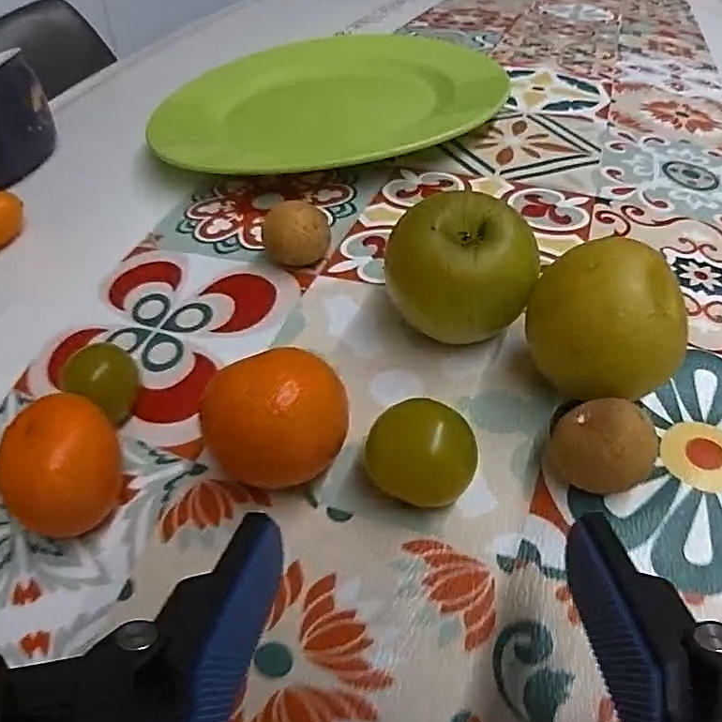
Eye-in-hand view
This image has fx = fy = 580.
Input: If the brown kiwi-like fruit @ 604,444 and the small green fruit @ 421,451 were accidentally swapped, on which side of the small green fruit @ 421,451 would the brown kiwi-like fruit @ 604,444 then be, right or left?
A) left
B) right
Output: A
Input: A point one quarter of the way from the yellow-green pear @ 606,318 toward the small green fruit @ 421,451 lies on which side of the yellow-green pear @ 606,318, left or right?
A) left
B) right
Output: A
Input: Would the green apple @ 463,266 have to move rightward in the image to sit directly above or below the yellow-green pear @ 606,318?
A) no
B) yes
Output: B
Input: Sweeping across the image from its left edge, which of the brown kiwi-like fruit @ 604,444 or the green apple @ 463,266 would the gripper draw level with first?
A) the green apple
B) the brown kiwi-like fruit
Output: A
